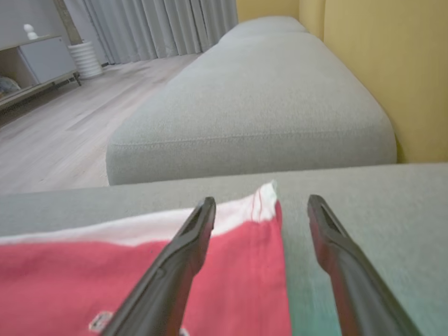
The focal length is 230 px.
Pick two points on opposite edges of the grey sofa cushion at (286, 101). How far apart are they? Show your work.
Actual size: about 49.2 cm
Edge pixels: (132, 114), (371, 95)
Size in pixels = sqrt((371 - 132)^2 + (114 - 95)^2) = 240 px
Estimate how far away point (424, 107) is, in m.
0.357
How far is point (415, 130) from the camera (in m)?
0.380
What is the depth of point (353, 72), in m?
0.679
